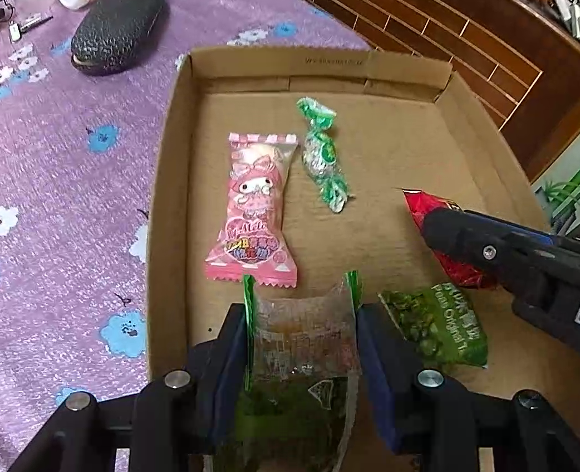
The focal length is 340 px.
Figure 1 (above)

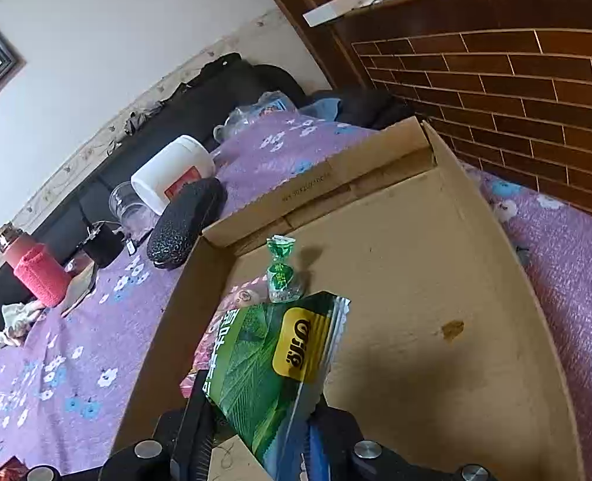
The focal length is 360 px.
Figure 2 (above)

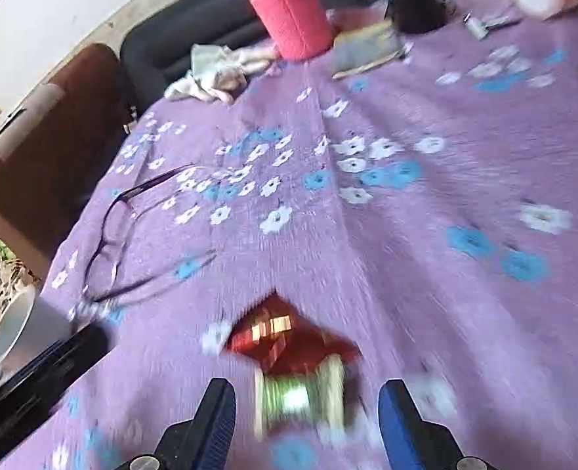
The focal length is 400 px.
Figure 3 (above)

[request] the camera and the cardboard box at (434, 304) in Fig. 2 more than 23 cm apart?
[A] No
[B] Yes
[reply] A
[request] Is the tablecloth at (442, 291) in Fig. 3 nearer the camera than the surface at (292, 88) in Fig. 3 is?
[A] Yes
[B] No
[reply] A
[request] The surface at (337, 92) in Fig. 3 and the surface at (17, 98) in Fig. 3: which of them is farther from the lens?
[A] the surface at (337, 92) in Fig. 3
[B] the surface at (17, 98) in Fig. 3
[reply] B
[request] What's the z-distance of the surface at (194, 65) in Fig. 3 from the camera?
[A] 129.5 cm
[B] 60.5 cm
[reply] B
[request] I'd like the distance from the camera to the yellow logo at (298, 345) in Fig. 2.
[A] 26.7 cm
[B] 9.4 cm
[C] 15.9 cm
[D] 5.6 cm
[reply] B
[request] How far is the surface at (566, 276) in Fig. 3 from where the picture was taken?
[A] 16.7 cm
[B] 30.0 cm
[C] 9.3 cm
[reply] A
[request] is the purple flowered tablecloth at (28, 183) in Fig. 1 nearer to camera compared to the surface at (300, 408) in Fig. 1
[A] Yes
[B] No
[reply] B
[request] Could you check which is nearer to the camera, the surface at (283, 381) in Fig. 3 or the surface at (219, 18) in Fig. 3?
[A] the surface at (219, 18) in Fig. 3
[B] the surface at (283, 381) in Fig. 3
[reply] B
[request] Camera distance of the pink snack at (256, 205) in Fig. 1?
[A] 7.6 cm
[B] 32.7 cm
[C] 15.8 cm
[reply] C
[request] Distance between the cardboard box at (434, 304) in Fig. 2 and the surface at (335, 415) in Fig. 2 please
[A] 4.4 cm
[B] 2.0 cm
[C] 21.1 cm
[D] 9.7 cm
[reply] D
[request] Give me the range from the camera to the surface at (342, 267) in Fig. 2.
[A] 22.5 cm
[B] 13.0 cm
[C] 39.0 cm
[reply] A
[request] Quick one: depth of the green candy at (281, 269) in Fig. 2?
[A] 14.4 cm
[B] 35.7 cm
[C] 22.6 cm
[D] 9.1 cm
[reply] C
